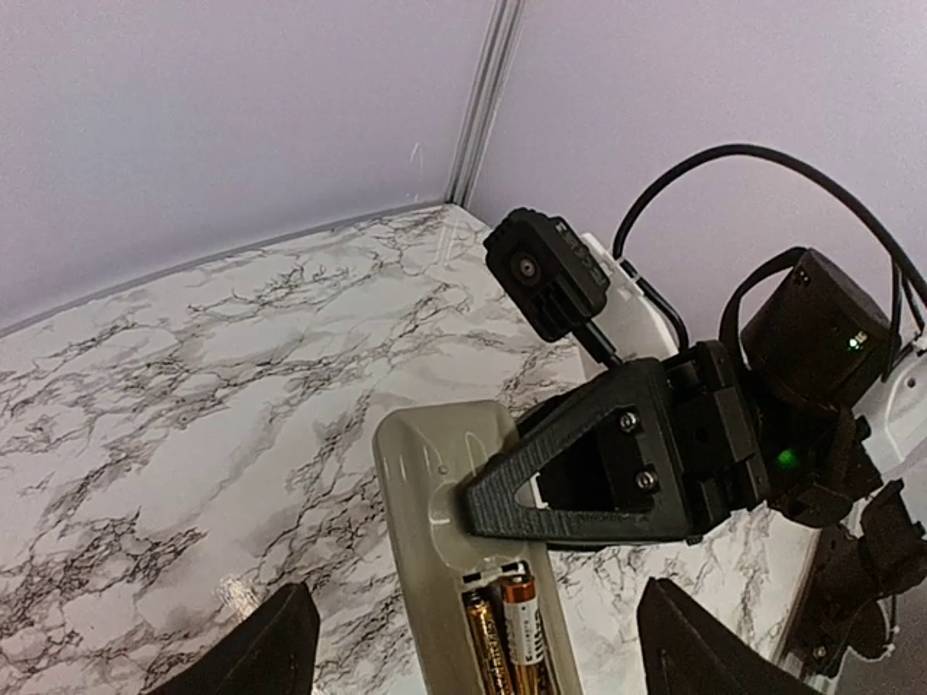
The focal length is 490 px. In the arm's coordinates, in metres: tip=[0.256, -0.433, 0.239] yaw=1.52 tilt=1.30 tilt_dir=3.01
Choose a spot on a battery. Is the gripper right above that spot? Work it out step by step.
Battery: pixel (519, 592)
Spot straight below the gripper: (437, 660)
Offset right in the image ≈ 0.021 m
Offset up in the image ≈ 0.019 m
Image right, in the arm's axes = (cos(yaw), sin(yaw)) = (cos(1.52), sin(1.52)) = (0.051, 0.999)
Image up, in the arm's axes = (-sin(yaw), cos(yaw)) = (-0.999, 0.051)
Move = offset right × image right + offset up × image up = 0.021 × (0.051, 0.999) + 0.019 × (-0.999, 0.051) = (-0.018, 0.022) m
Goal = tip + move = (0.256, -0.433) + (-0.018, 0.022) = (0.238, -0.411) m
Length of the move = √((-0.018)² + 0.022²) = 0.028 m
Lined up (within 0.02 m)? 0.028 ≥ 0.02, so no
